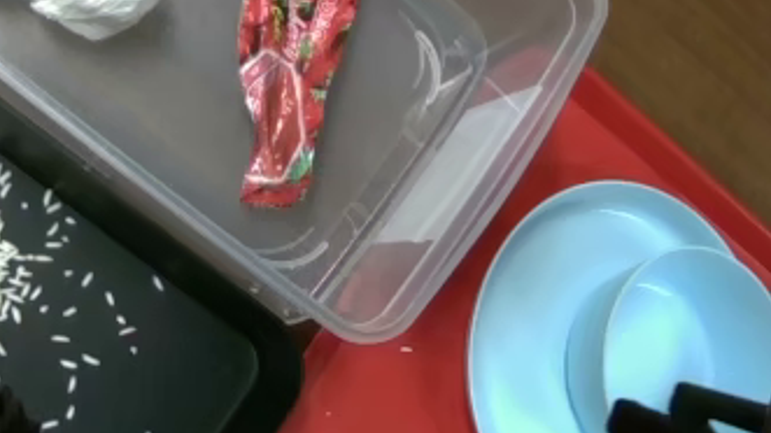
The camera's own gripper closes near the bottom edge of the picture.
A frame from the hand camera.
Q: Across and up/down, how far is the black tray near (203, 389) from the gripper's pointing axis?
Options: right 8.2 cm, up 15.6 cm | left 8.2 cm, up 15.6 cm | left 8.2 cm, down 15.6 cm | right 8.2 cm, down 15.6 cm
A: left 8.2 cm, down 15.6 cm
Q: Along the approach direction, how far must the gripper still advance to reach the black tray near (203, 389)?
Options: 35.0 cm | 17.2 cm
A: 17.2 cm
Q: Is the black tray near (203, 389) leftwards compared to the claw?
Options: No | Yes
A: Yes
